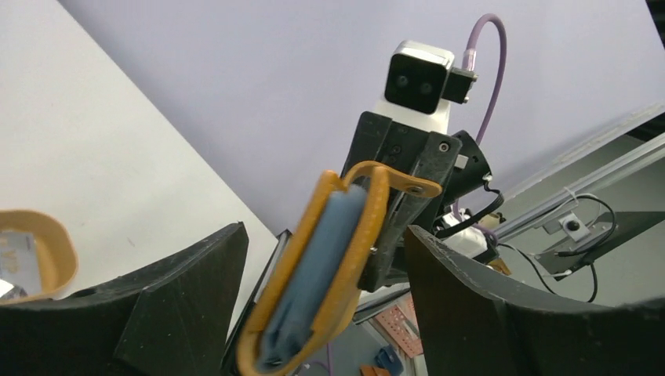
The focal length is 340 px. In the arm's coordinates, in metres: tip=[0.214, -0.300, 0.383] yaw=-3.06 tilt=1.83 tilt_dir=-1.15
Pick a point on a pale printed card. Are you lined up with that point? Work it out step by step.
Pale printed card: pixel (11, 262)
Spot straight below the gripper: below the picture
Offset right in the picture: about -0.106 m
Offset up in the picture: about 0.157 m
Picture right, in the arm's axes = (cos(yaw), sin(yaw)) = (cos(-3.06), sin(-3.06)) = (-0.997, -0.082)
Picture up, in the arm's axes = (-sin(yaw), cos(yaw)) = (0.082, -0.997)
Move = offset right * picture right + offset up * picture up = -0.106 * (-0.997, -0.082) + 0.157 * (0.082, -0.997) = (0.119, -0.148) m
Goal = tip + move = (0.214, -0.300) + (0.119, -0.148) = (0.333, -0.448) m
Distance to move = sqrt(0.119^2 + (-0.148)^2) = 0.190 m
Lined up (within 0.02 m)? 0.190 >= 0.02, so no
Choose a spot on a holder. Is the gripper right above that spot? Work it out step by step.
Holder: pixel (346, 259)
Spot straight below the gripper: below the picture
Offset right in the picture: about -0.005 m
Offset up in the picture: about -0.039 m, after correcting for the viewing angle (in raw pixels, the point is above the landing spot)
Picture right, in the arm's axes = (cos(yaw), sin(yaw)) = (cos(-3.06), sin(-3.06)) = (-0.997, -0.082)
Picture up, in the arm's axes = (-sin(yaw), cos(yaw)) = (0.082, -0.997)
Move = offset right * picture right + offset up * picture up = -0.005 * (-0.997, -0.082) + (-0.039) * (0.082, -0.997) = (0.002, 0.039) m
Goal = tip + move = (0.214, -0.300) + (0.002, 0.039) = (0.216, -0.261) m
Distance to move = sqrt(0.002^2 + 0.039^2) = 0.039 m
Lined up (within 0.02 m)? 0.039 >= 0.02, so no
